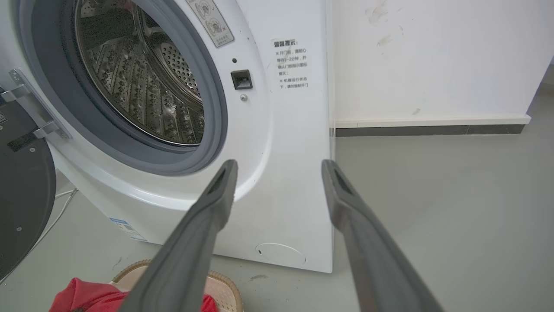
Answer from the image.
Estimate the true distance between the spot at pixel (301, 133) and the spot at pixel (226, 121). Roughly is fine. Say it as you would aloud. Four inches.
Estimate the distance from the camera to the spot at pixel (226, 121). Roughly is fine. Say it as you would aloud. Twelve inches.
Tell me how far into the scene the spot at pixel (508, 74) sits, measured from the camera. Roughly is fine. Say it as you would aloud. Twenty-five inches.
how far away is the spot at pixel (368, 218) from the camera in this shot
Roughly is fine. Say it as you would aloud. Three inches.
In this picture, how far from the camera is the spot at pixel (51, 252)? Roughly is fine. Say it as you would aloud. Twenty-eight inches.
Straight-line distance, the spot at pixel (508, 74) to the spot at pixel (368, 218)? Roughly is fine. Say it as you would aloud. Thirty-seven inches.
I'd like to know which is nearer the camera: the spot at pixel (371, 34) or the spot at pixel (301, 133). The spot at pixel (301, 133).
